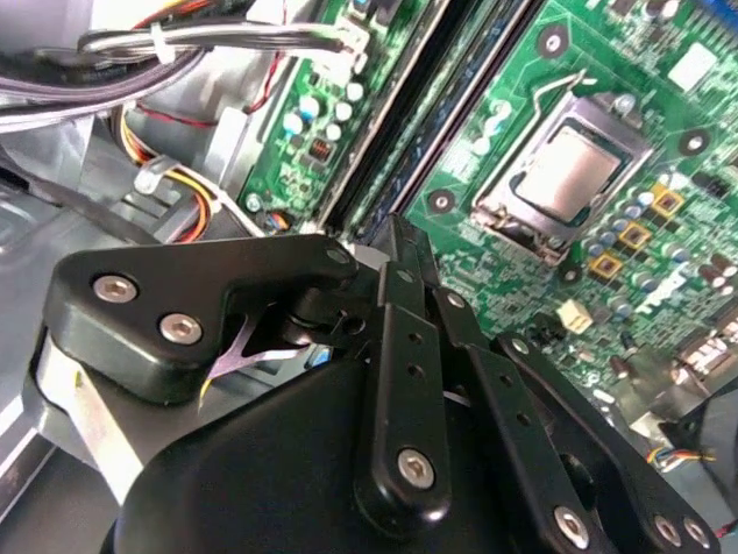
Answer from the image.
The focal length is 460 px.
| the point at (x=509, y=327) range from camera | 243 millimetres |
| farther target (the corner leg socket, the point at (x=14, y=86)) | not in view |
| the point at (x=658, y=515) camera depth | 84 millimetres |
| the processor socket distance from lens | 193 millimetres |
